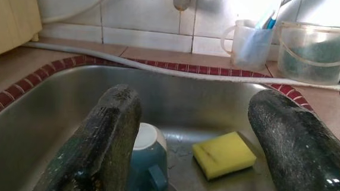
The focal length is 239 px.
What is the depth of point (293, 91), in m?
0.385
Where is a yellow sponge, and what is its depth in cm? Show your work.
Location: (224, 154)
Edge pixels: (198, 163), (248, 147)
Apparent span = sqrt((248 - 198)^2 + (163 - 147)^2) = 52 px
True span: about 9.7 cm
Depth = focal length * true span / apparent span = 239 * 9.7 / 52 = 44.6 cm
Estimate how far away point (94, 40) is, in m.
0.513
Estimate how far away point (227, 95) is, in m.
0.434
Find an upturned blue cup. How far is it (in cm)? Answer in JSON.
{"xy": [148, 157], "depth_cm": 33.4}
